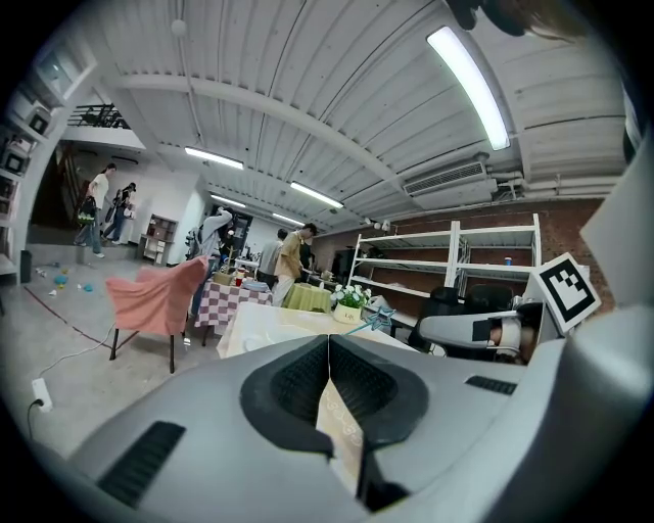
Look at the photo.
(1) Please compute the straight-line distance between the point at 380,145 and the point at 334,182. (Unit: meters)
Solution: 1.38
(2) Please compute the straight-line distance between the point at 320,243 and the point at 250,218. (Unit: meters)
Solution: 2.79
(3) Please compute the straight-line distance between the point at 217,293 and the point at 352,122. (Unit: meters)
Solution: 2.44
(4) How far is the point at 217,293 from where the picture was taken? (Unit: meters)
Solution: 1.14
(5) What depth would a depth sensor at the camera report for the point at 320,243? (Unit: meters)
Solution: 6.18
